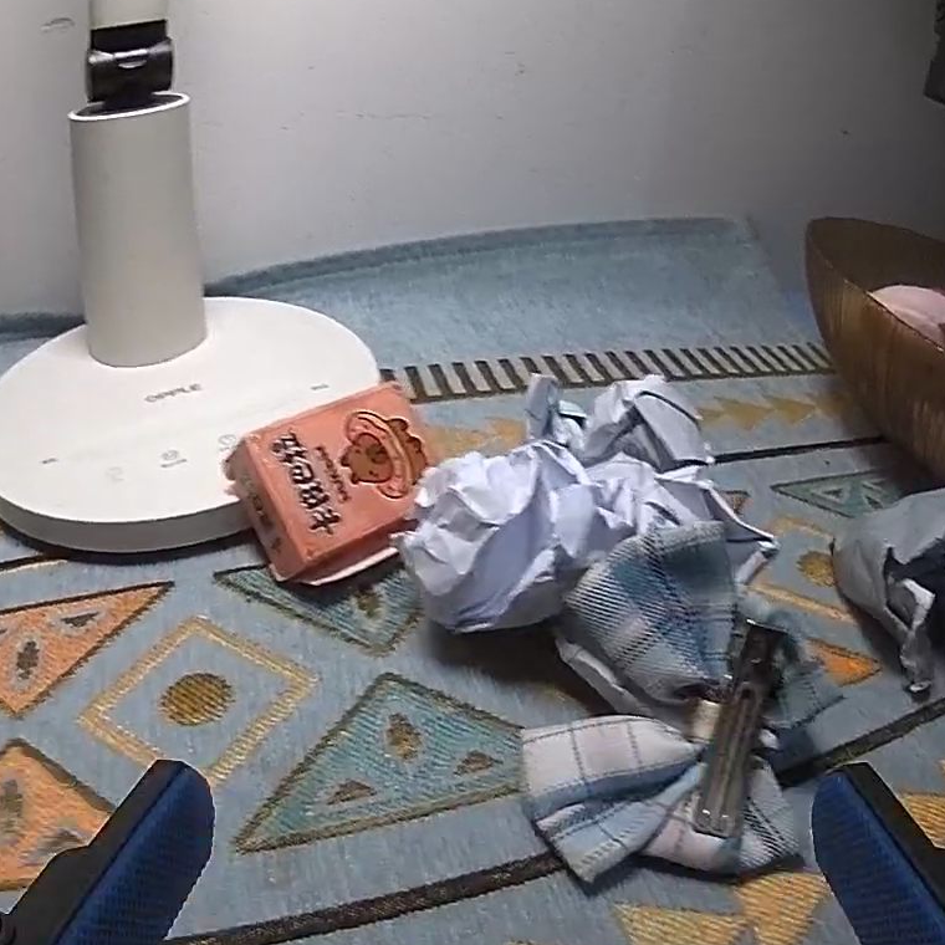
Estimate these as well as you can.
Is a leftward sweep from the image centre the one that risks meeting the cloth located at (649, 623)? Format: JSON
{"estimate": "no"}
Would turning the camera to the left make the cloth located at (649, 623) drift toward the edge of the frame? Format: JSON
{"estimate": "yes"}
